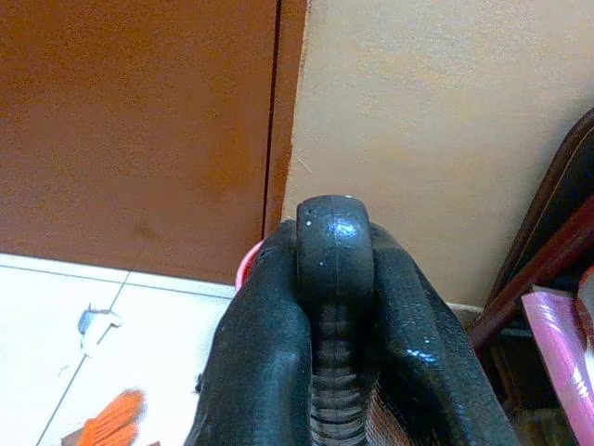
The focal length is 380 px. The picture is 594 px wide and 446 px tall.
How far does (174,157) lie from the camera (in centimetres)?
71.6

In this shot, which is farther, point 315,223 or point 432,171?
point 432,171

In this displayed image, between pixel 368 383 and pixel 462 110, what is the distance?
60.2cm

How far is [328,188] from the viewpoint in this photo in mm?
714

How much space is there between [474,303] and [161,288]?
2.492 feet

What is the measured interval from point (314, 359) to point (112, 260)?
0.987 metres

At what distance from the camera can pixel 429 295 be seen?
0.221 ft

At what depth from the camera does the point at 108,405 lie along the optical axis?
0.743 m

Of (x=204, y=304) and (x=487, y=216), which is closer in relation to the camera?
(x=487, y=216)

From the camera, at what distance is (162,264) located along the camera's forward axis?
3.050 ft

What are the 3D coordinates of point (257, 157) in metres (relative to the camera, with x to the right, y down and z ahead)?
(-0.076, -0.112, 0.695)

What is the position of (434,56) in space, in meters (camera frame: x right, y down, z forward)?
(0.194, -0.231, 0.536)

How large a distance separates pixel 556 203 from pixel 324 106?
0.399m

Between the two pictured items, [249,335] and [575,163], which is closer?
[249,335]

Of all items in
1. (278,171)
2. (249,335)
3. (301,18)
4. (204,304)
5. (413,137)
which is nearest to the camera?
(249,335)

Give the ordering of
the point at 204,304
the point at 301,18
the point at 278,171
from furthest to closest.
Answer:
the point at 204,304 > the point at 278,171 > the point at 301,18

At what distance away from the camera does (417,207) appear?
2.358 feet

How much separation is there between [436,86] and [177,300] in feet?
2.404

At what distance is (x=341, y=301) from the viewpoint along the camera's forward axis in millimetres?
66

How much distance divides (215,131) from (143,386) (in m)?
0.542

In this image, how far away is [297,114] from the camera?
624mm

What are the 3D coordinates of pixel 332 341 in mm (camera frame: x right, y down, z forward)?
(6, 23, 70)

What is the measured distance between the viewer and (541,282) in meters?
0.611
